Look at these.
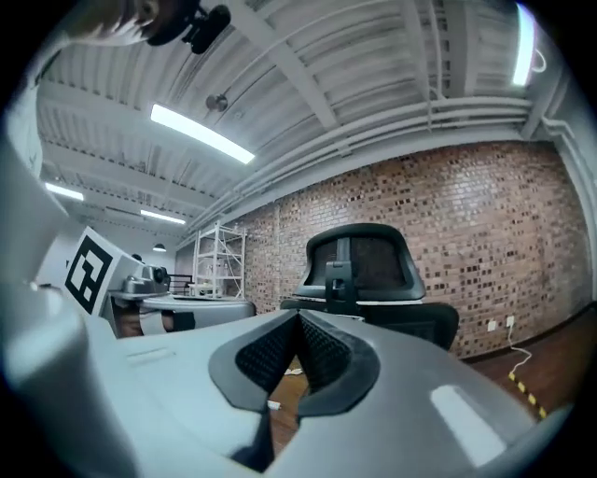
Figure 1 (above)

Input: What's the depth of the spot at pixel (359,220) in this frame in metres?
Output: About 1.53 metres.
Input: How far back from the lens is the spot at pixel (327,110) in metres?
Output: About 1.16 metres.
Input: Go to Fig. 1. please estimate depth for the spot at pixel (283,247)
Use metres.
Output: About 2.12 metres.
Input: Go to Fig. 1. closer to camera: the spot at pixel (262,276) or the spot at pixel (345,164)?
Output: The spot at pixel (345,164).
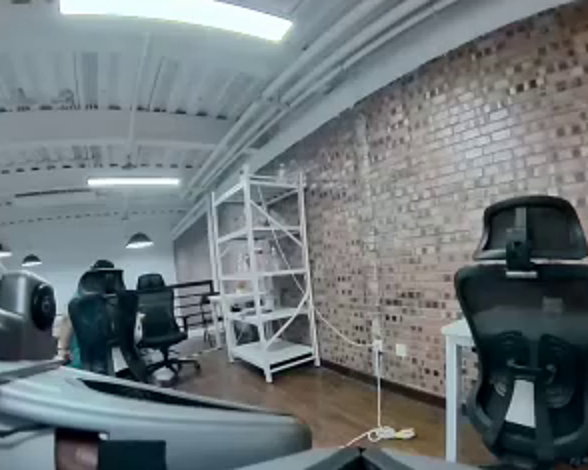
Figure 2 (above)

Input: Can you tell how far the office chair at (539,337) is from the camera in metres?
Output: About 0.68 metres.
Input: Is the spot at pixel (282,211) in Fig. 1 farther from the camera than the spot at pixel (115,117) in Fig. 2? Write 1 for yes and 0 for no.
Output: 0
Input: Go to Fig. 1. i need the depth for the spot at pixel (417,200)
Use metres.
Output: About 1.19 metres.
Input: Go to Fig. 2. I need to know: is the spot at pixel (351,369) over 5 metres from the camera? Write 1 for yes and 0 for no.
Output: 0
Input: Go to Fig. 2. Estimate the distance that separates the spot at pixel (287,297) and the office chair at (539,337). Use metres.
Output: About 2.88 metres.
